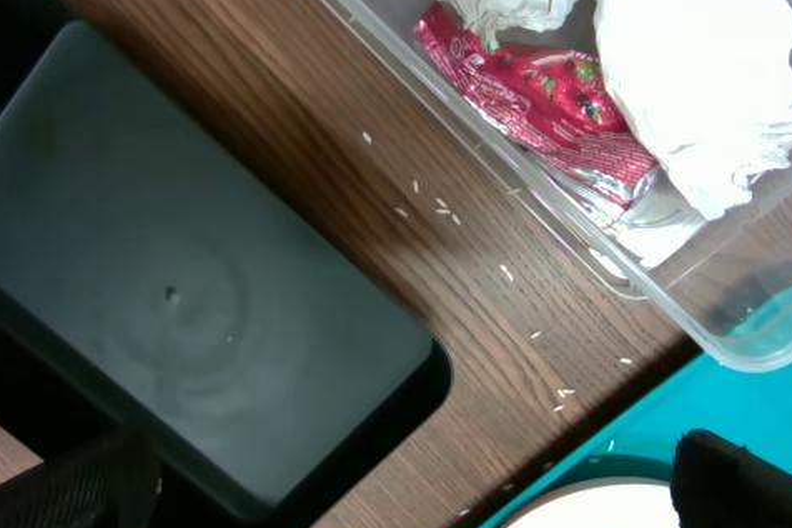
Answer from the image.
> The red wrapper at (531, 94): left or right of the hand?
right
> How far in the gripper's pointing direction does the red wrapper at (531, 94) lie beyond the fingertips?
about 17.2 centimeters
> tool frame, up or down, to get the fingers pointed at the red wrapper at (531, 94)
up
